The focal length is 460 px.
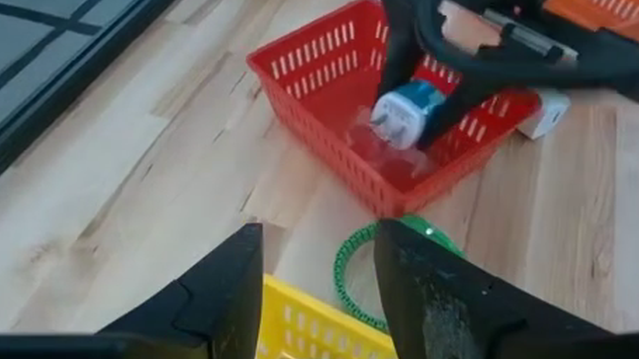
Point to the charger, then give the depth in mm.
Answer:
(406,119), 257 mm

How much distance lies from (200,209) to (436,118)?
159 mm

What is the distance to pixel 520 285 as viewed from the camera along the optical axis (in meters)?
0.26

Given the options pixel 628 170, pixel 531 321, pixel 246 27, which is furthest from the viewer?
pixel 246 27

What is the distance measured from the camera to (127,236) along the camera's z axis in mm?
288

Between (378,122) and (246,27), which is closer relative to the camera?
(378,122)

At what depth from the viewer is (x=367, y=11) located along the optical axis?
1.133 feet

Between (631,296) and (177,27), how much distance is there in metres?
0.41

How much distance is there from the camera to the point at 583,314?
0.25 m

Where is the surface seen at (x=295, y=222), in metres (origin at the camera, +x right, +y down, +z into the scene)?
(-0.016, 0.027, 0.291)

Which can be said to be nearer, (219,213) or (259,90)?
(219,213)

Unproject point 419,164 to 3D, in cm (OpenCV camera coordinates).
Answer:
(6.5, -1.0, 30.8)

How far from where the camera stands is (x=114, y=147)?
1.100 feet

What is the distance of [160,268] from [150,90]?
0.17 metres

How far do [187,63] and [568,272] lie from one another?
0.32 m

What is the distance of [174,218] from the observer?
296 millimetres

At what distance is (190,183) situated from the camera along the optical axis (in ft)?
1.02

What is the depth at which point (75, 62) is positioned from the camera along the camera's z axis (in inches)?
14.66
